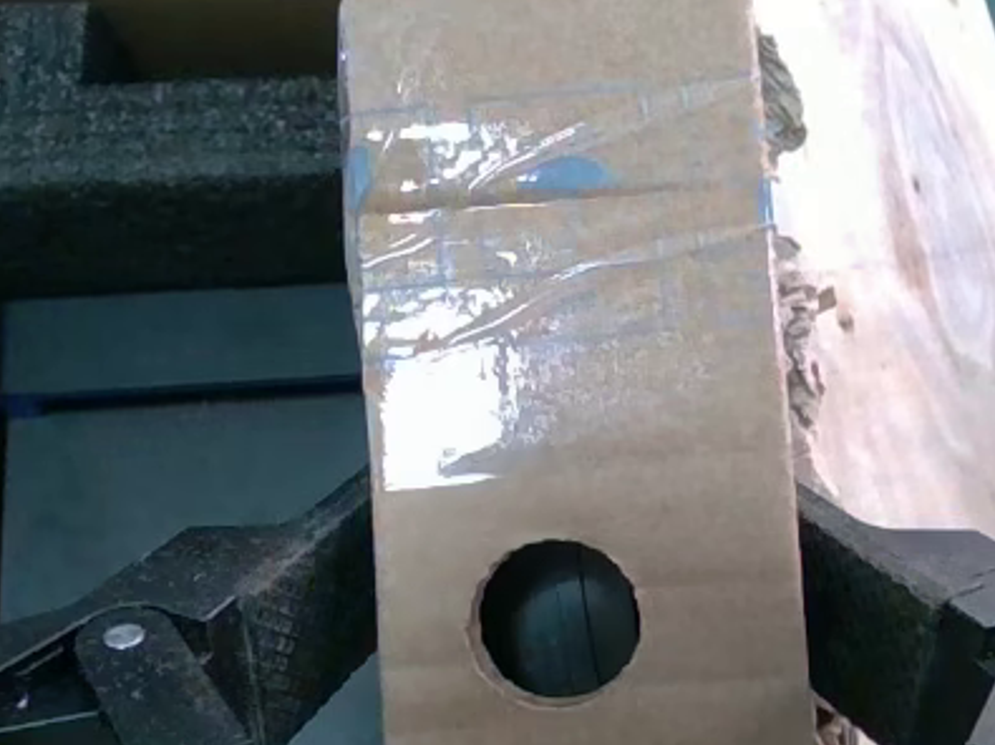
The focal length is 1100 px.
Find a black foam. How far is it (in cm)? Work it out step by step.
Position in the image: (59, 182)
Endpoints: (9, 4), (87, 293)
Size in pixels = √((87 − 9)² + (293 − 4)²) = 299 px
True size ≈ 10.4 cm
Distance = focal length × true size ÷ size in pixels = 1100 × 10.4 ÷ 299 = 38.3 cm
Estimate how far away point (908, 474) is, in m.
1.063
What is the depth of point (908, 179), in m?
1.131
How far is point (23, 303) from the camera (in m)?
0.431
